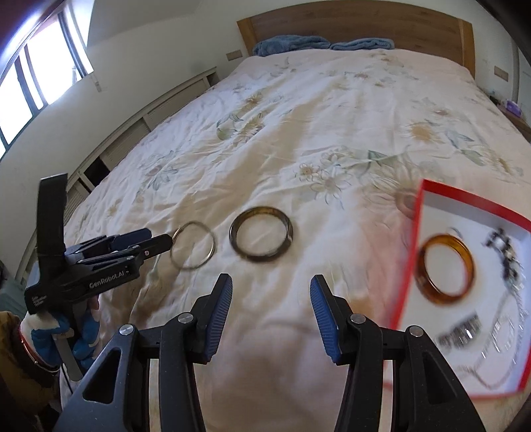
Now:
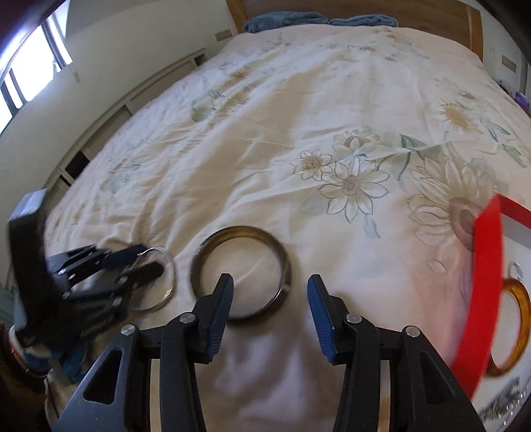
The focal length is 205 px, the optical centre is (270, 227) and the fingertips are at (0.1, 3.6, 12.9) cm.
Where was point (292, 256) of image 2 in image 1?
[293, 222]
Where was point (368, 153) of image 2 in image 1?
[341, 163]
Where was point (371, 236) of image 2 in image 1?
[339, 209]
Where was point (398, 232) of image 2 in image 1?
[354, 206]
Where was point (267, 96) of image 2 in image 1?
[278, 124]
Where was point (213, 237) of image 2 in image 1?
[244, 213]
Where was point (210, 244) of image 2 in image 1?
[242, 218]
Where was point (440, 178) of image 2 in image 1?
[392, 177]
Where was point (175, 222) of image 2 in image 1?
[215, 206]
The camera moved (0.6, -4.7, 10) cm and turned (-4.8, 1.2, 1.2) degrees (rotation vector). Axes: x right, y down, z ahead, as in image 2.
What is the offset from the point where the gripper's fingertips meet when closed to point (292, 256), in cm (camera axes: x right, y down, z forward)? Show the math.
Same point in image 1: (293, 222)
Lens distortion: small
With the camera's turn undone = (293, 222) rotated by (4.8, -1.2, -1.2) degrees = (288, 204)
Shift in y = 204 - 256 = -52 px
Pixels from centre = 204 - 227 = -23 px
Depth = (focal length * move down - pixels from centre * move ahead) / shift = (205 * (-4.7) - (-23) * 10) / (-52) = (-963.5 - (-230)) / (-52) = -733.5 / (-52) = 14.1 cm
Right of the camera = (x - centre x) * depth / focal length = (292 - 270) * 14.1 / 205 = 1.5 cm
Down from the camera = (y - centre y) * depth / focal length = (256 - 227) * 14.1 / 205 = 2.0 cm
Offset = (right, down, depth) - fingertips = (1.5, 2.0, 14.1) - (0.1, 3.6, 12.9) = (1.4, -1.6, 1.2) cm
Is that point where the fingertips would close? no
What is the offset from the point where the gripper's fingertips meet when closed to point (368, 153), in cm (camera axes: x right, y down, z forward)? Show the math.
Same point in image 1: (341, 163)
Lens distortion: too large to triangulate
Depth ≈ 16.3 cm
Right of the camera ≈ 8.9 cm
Down from the camera ≈ -6.7 cm
Offset = (right, down, depth) - fingertips = (8.9, -6.7, 16.3) - (0.1, 3.6, 12.9) = (8.8, -10.3, 3.4) cm
Is that point where the fingertips would close? no
